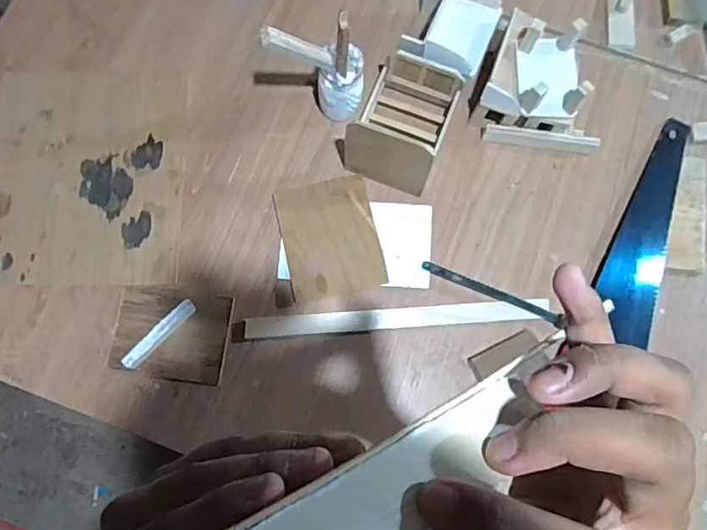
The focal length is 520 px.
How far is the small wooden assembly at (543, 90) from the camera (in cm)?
73.7
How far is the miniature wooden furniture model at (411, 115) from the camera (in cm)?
72.1
